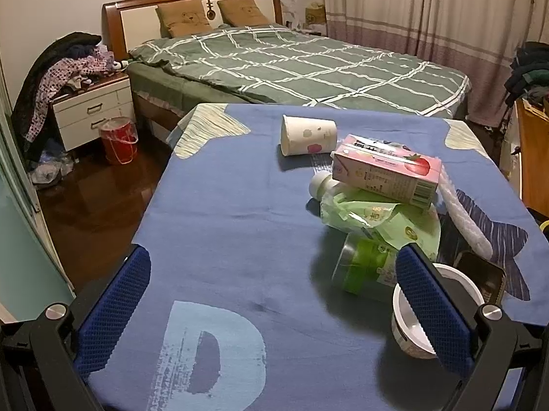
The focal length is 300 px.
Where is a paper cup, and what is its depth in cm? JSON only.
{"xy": [302, 136], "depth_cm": 46.6}
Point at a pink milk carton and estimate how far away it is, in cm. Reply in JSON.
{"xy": [392, 171], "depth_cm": 29.9}
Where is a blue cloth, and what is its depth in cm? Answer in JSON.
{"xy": [242, 356], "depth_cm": 22.1}
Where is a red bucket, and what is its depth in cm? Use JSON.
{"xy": [118, 132], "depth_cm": 175.1}
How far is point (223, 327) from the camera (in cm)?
24.5
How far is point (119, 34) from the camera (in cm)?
193.3
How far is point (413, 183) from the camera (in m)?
0.29
